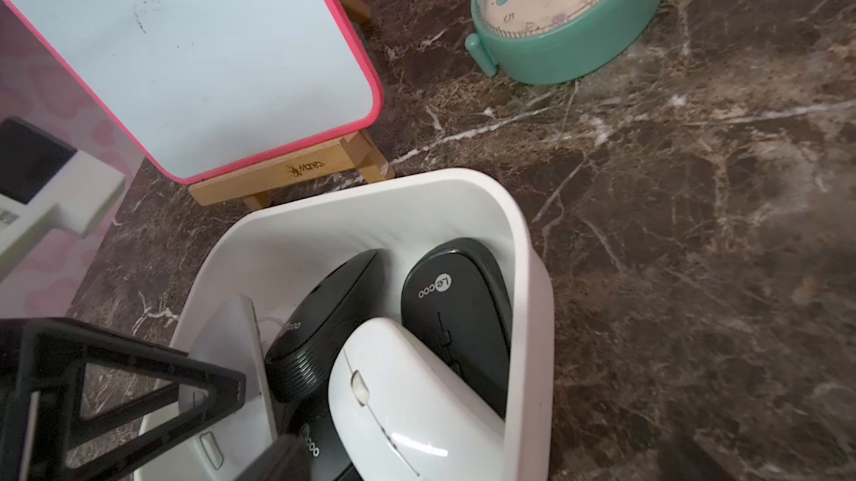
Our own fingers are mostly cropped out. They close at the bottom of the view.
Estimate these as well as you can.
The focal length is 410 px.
**Question:** What is the forward (approach-axis) distance from the jaw tips to the white storage box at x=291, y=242?
[A] 187 millimetres
[B] 90 millimetres
**Answer:** A

**Question:** Give me the side offset to the white storage box, measured from the fingertips.
[A] 130 millimetres to the right
[B] 130 millimetres to the left
**Answer:** B

**Question:** Hey, is the smooth white mouse at x=421, y=432 within 50 millimetres of your fingertips right now?
[A] No
[B] Yes
**Answer:** A

